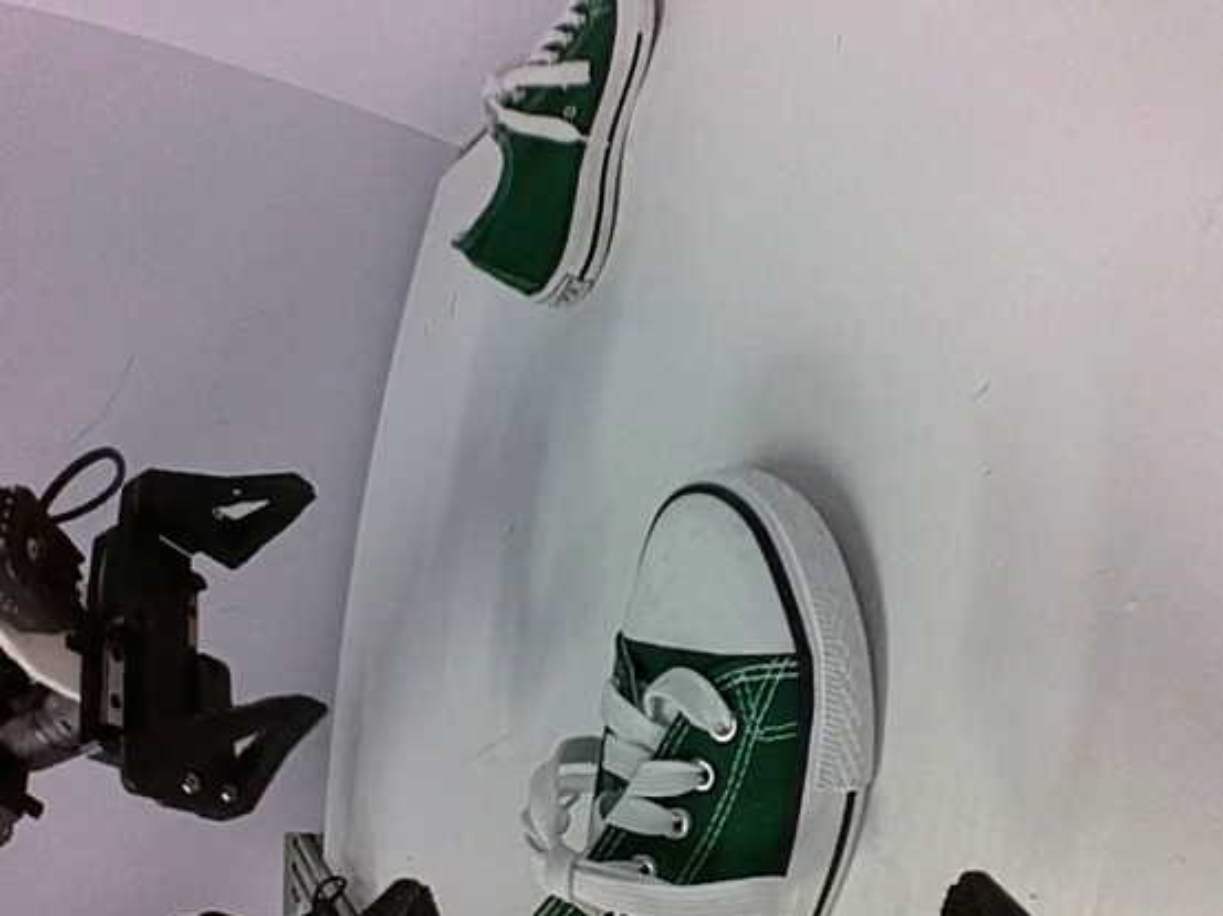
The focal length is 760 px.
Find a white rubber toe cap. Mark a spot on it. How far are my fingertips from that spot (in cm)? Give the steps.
Where the fingertips would meet: at (707, 913), depth ~ 9.4 cm
White rubber toe cap: at (704, 596), depth ~ 21.8 cm
Ahead = object depth - fingertip depth = 21.8 - 9.4 = 12.4 cm
Right of the fingertips ~ 0.2 cm
Down from the fingertips ~ -3.3 cm
Straight-line distance = sqrt(ahead**2 + right**2 + down**2) = sqrt(12.4**2 + 0.2**2 + (-3.3)**2) = 12.8 cm
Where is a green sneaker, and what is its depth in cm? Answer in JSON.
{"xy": [730, 768], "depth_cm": 20.8}
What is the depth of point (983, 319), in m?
0.21
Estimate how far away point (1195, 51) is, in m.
0.15
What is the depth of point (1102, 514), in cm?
17.2
